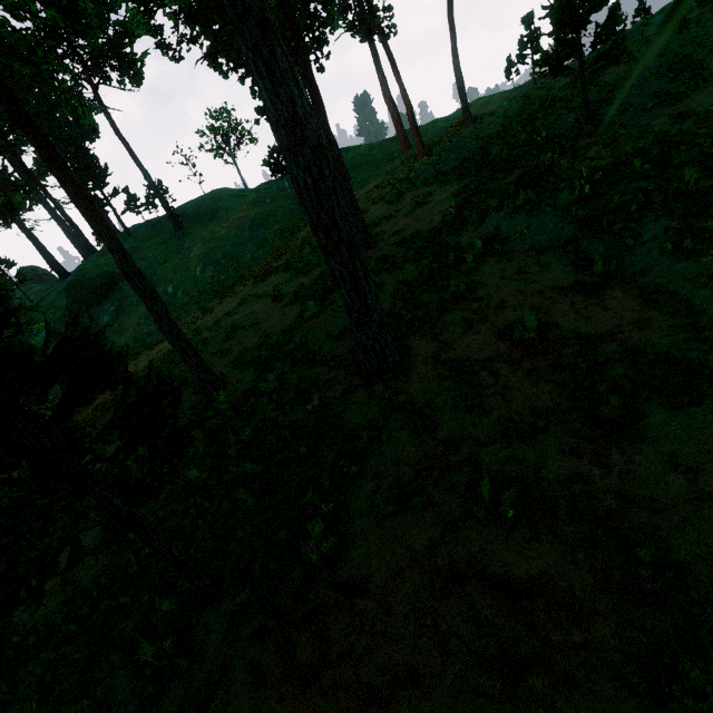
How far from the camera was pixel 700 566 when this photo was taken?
3.28m

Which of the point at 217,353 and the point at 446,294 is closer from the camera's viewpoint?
the point at 446,294

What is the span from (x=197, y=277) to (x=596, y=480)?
1525 inches

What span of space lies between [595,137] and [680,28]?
34.5 feet

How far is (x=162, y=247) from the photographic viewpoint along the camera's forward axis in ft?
145

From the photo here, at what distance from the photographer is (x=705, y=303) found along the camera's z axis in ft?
18.8

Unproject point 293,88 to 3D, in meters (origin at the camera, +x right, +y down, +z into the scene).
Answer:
(-1.01, -4.31, 5.73)

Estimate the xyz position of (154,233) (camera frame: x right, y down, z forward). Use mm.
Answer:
(-29387, -17892, 51812)

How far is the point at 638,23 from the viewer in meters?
24.4

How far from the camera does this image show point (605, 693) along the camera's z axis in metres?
3.06

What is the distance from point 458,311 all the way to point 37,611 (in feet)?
37.7

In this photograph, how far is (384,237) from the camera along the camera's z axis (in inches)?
747

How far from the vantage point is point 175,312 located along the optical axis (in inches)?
1347

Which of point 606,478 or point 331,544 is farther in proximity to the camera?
point 331,544

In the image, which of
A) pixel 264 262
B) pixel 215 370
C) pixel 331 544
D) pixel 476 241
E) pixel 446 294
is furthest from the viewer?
pixel 264 262

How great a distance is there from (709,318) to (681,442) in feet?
8.65

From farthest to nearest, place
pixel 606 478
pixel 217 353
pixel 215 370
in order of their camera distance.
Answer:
1. pixel 217 353
2. pixel 215 370
3. pixel 606 478

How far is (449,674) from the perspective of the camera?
3.63 m

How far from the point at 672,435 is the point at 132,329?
40581mm

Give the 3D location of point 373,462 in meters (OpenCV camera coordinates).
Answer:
(0.30, 1.87, 6.26)

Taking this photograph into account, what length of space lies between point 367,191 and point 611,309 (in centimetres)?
3066

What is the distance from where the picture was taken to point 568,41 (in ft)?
45.5

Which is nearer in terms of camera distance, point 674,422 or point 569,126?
point 674,422
